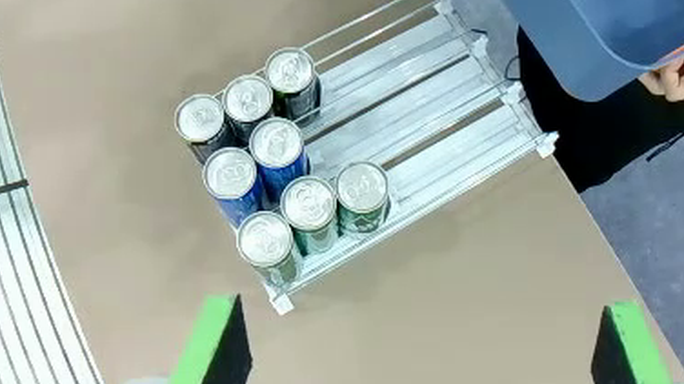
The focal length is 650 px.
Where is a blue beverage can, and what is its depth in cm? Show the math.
Location: (231, 170)
Endpoints: (214, 197), (255, 169)
Span in the image = sqrt((255 - 214)^2 + (197 - 169)^2) = 50 px
True span ≈ 4.7 cm
Depth = focal length * true span / span in the image = 650 * 4.7 / 50 = 61.1 cm
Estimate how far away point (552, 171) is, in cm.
77.8
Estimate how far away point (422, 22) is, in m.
0.84
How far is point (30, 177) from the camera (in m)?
0.73
